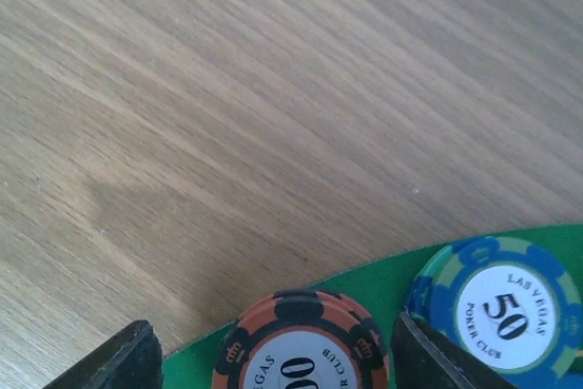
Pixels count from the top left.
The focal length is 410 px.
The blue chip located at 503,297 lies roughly 5.8 cm from the fingertips.
